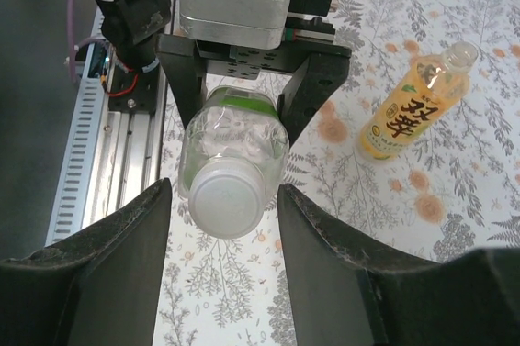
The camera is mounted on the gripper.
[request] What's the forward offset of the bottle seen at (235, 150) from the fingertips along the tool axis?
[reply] Roughly 2.6 centimeters.
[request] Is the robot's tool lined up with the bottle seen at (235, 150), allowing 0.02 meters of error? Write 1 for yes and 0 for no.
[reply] 1
